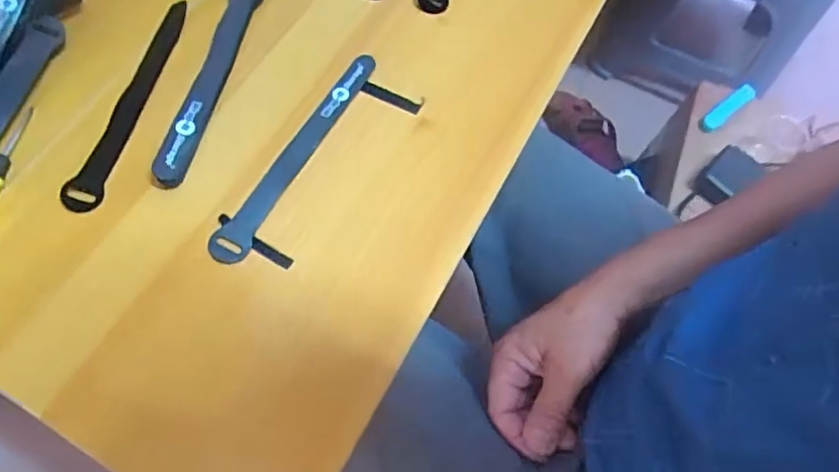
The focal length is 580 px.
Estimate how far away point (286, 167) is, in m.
0.422
